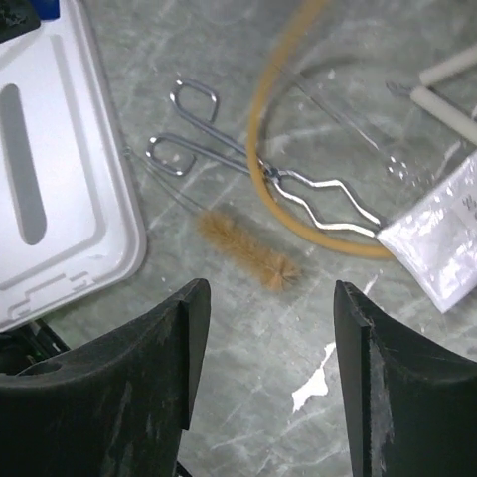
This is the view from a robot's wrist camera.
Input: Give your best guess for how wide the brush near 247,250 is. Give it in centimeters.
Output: 2.4
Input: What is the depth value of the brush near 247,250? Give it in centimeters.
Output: 30.9
